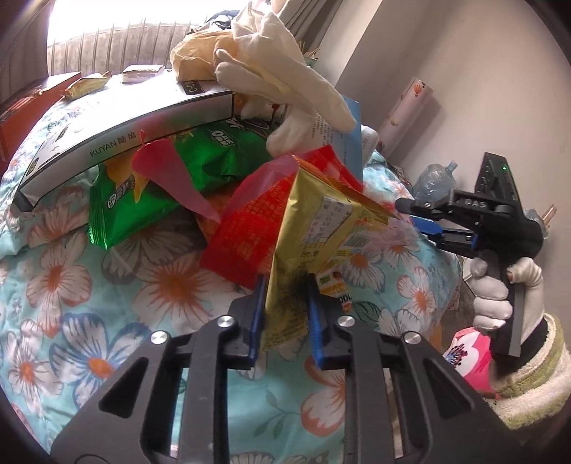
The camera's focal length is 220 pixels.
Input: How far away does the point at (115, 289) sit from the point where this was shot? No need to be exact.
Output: About 10 centimetres.
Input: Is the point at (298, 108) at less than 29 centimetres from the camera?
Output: yes
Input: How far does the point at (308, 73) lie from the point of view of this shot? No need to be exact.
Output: It's about 14 centimetres away.
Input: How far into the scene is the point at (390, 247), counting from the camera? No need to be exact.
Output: The camera is 22 centimetres from the point at (390, 247).
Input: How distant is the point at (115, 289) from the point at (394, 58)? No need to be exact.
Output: Best guess: 192 centimetres.
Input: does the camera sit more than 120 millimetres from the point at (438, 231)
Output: yes
